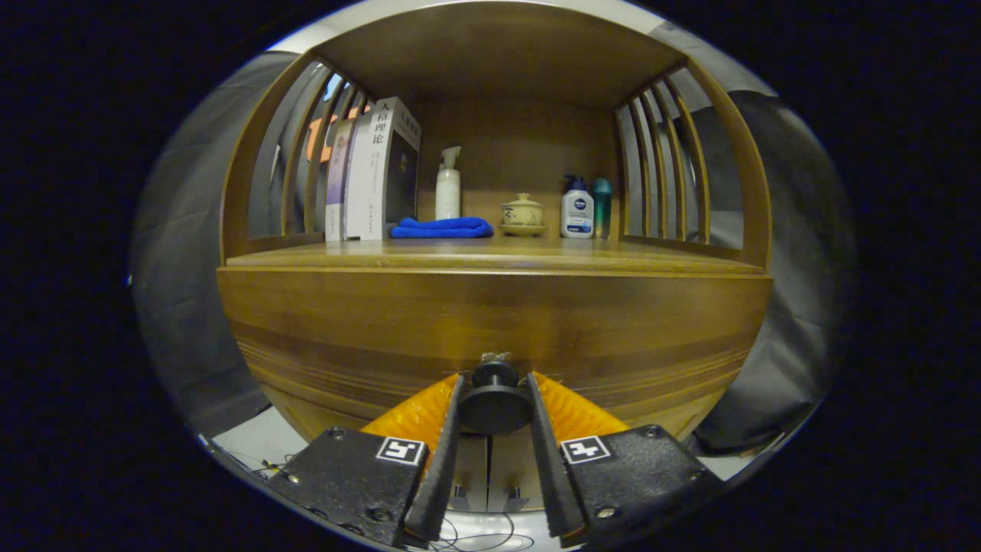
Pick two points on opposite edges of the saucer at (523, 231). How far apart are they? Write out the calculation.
True size ≈ 6.8 cm
Edges: (503, 229), (543, 231)
Apparent size = √((543 − 503)² + (231 − 229)²) = 40 px
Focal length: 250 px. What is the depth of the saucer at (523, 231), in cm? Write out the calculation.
Distance from the camera = focal length × true size ÷ apparent size = 250 × 6.8 ÷ 40 = 42.5 cm
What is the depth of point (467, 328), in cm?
13.0
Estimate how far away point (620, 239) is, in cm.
46.0
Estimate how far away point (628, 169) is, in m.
0.403
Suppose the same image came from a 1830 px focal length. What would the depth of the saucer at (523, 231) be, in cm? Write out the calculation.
Distance from the camera = focal length × true size ÷ apparent size = 1830 × 6.8 ÷ 40 = 311.1 cm
